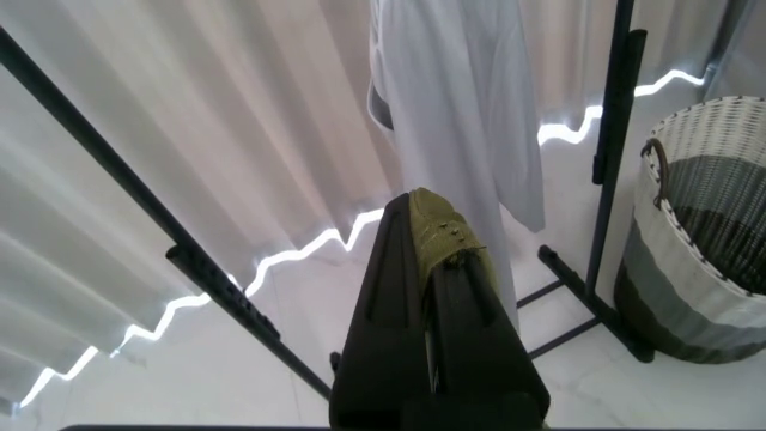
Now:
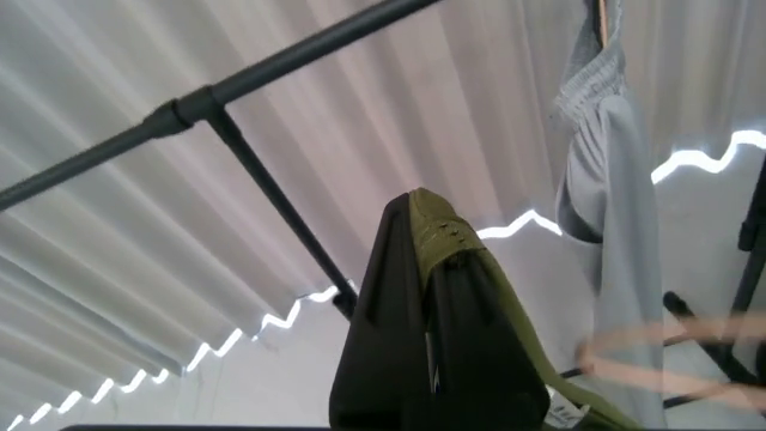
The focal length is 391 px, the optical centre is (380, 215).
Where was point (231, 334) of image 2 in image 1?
[83, 353]
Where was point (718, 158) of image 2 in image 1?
[577, 130]
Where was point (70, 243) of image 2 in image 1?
out of view
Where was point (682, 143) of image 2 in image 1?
[548, 118]
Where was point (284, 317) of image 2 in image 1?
[151, 328]
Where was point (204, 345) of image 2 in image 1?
[46, 370]
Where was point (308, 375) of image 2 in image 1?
[182, 383]
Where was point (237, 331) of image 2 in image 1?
[91, 349]
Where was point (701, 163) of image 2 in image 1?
[565, 135]
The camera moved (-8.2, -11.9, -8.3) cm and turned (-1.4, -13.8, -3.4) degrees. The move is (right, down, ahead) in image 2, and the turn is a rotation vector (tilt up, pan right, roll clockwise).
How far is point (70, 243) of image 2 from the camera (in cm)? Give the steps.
Match in image 1: out of view, so can't triangulate
Depth by eye: about 125.6 cm
